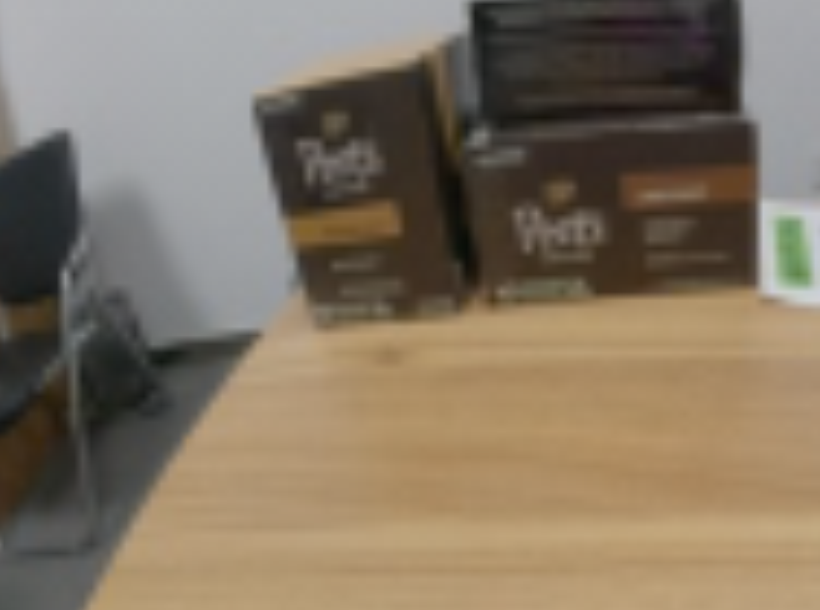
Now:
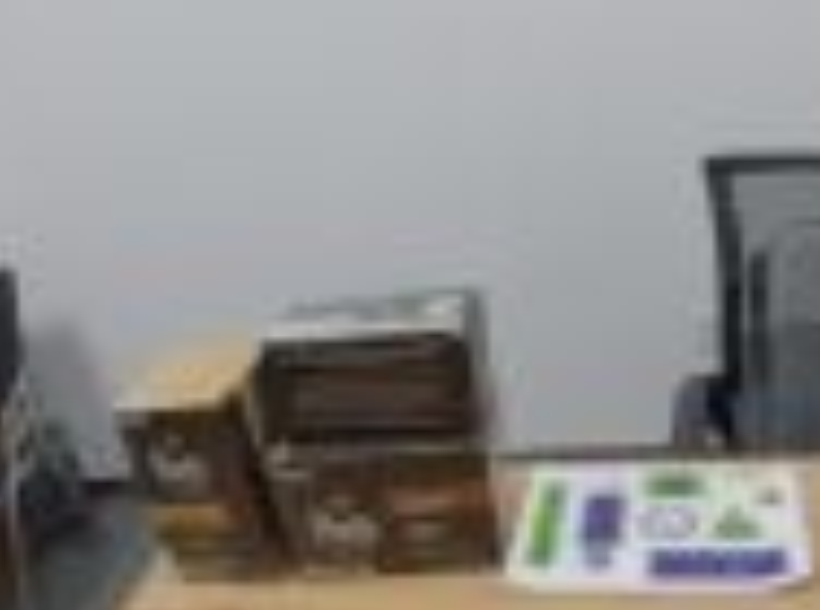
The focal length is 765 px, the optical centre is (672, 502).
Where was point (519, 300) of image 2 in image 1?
hidden
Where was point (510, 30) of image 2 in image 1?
out of view
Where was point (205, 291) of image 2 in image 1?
hidden
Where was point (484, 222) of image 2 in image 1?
hidden
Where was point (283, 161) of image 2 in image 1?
out of view
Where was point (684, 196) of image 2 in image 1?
[804, 27]
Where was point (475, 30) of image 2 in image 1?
out of view
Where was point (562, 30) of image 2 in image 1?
out of view
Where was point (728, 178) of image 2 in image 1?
out of view
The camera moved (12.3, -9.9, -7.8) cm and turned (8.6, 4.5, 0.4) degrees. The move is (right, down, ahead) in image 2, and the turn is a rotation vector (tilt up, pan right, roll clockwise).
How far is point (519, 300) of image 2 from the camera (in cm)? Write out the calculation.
Match in image 1: hidden, so can't triangulate
Estimated depth ≈ 162.8 cm
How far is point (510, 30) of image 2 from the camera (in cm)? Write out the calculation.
Match in image 1: out of view, so can't triangulate
Estimated depth ≈ 129.5 cm
